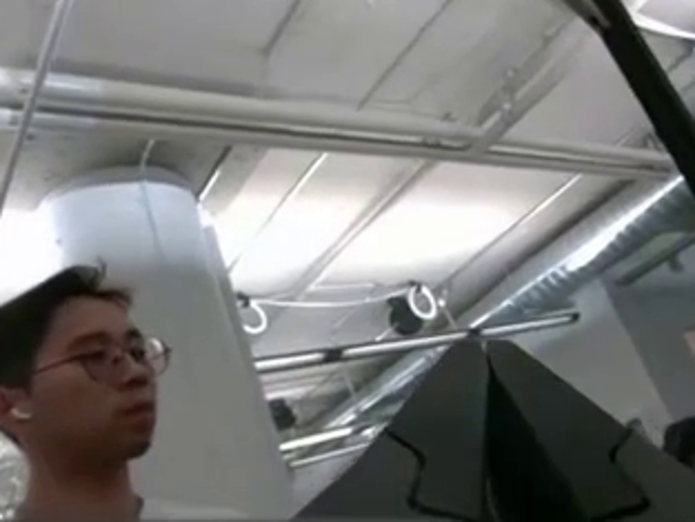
(1) Which one is more distant from the lens: the surface at (331, 127) or the surface at (467, 283)?
Solution: the surface at (467, 283)
(2) Which one is more distant from the lens: the surface at (669, 147) or the surface at (200, 196)?
Solution: the surface at (200, 196)
(3) Which one is more distant from the lens: the surface at (32, 229) or the person at (74, 394)?
Solution: the surface at (32, 229)
(4) How far off is the surface at (125, 156) from whoever took this picture?
Solution: approximately 3.03 m
(5) Depth to the surface at (300, 161), please.
Solution: approximately 3.39 m
(6) Give the 3D distance separating the person at (74, 394) and the surface at (125, 156).
Solution: approximately 2.37 m
